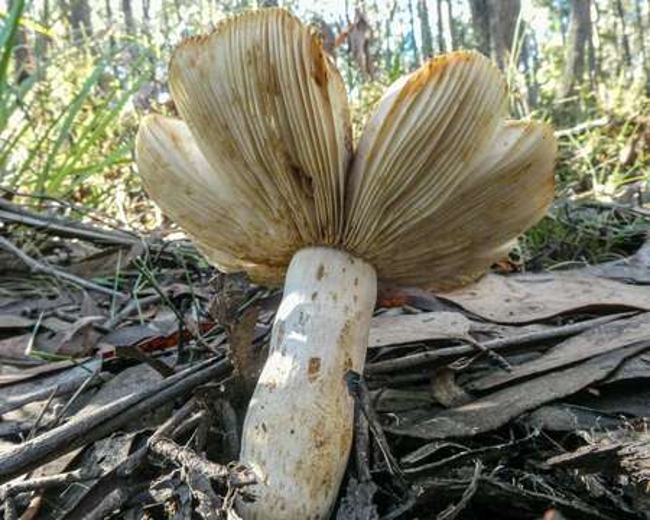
spatial distance the dry stick near (487, 347) to the mushroom cap near (312, 174) - 7.4 cm
depth to the dry stick near (487, 347) - 29.0 cm
the mushroom cap near (312, 174) span - 11.4 cm
the mushroom cap near (312, 174) camera depth - 26.8 cm
